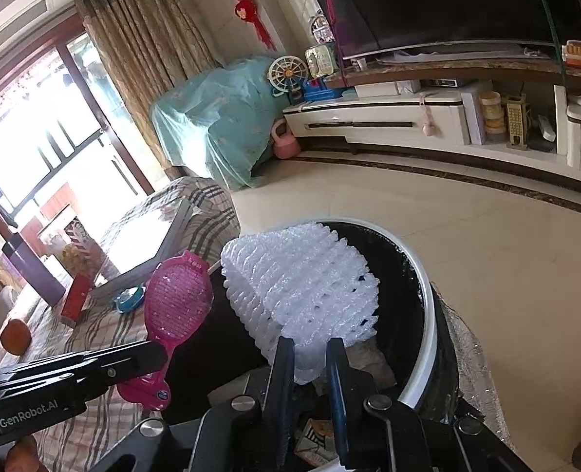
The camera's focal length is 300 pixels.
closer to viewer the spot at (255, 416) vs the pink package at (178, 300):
The spot at (255, 416)
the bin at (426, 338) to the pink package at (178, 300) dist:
14.5 centimetres
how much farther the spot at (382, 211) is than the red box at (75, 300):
74.3 centimetres
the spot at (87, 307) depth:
40.8 centimetres
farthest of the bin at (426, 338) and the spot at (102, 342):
The spot at (102, 342)
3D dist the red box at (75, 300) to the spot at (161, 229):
17.9 centimetres
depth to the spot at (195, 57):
231.5 centimetres
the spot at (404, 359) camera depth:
16.0 centimetres
